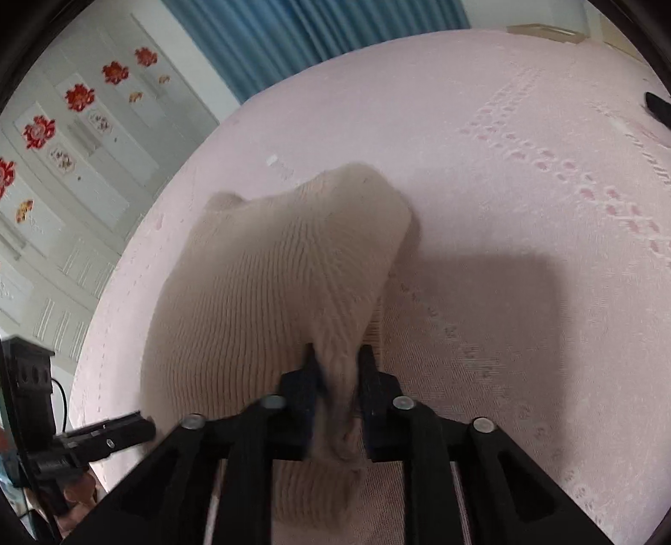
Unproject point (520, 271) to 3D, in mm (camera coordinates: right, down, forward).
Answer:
(118, -3, 139)

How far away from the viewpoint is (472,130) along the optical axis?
238 millimetres

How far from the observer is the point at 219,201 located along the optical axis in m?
0.276

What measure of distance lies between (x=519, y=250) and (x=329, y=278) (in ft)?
0.422

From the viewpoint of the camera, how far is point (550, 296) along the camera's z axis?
120 mm

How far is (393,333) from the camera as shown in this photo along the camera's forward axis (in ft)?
0.511

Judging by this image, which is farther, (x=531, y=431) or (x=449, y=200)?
(x=449, y=200)

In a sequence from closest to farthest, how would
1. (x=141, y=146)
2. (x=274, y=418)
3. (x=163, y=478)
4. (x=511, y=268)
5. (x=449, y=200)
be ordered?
1. (x=163, y=478)
2. (x=274, y=418)
3. (x=511, y=268)
4. (x=449, y=200)
5. (x=141, y=146)

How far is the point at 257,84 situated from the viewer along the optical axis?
1666 mm

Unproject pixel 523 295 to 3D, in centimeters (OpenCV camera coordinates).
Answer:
(11.4, 1.3, 12.9)

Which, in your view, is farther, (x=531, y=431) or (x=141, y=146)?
(x=141, y=146)

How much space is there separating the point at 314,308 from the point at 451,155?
21.1cm

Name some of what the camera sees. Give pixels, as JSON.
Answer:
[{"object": "blue curtain", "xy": [292, 34]}, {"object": "beige ribbed sock", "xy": [275, 273]}]

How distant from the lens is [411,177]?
23.2 centimetres

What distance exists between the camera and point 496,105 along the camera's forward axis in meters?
0.252

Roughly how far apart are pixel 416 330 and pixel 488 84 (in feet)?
1.416

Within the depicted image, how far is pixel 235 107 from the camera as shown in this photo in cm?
193.4

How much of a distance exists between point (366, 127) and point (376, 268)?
282 mm
